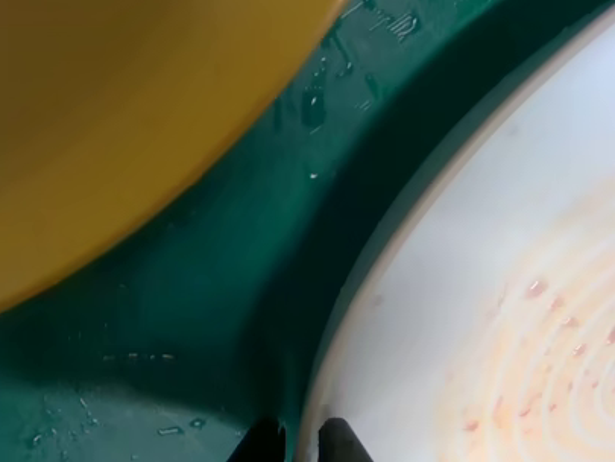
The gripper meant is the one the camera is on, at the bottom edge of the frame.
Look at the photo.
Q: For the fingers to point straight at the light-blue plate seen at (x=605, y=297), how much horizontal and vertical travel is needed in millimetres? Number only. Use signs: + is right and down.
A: (66, -20)
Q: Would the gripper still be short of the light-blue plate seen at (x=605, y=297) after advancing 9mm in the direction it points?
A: yes
